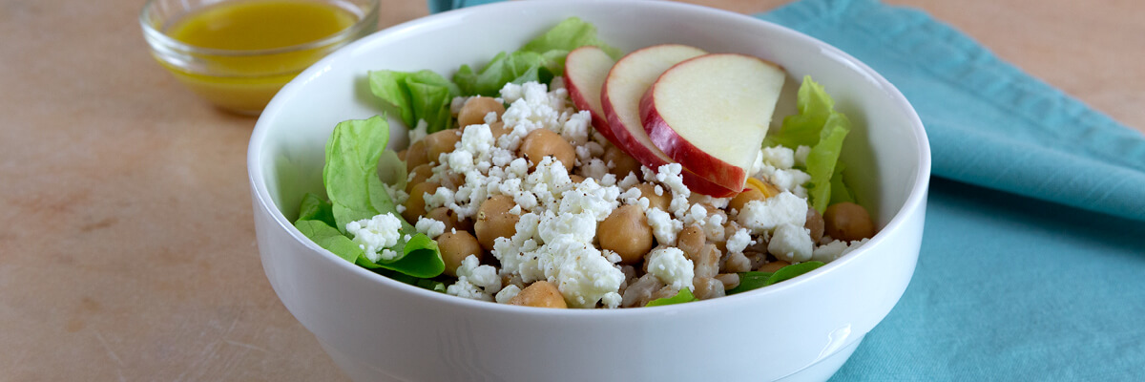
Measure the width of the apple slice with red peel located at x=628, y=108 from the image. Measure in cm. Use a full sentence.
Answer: The apple slice with red peel located at x=628, y=108 is approximately 2.8 centimeters in width.
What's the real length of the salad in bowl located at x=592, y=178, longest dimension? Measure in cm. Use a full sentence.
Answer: The longest measurement of the salad in bowl located at x=592, y=178 is around 12.1 centimeters.
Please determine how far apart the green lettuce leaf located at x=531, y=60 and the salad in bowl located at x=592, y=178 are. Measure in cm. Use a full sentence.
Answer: Taking depth into account, the green lettuce leaf located at x=531, y=60 and the salad in bowl located at x=592, y=178 are 5.1 centimeters apart.
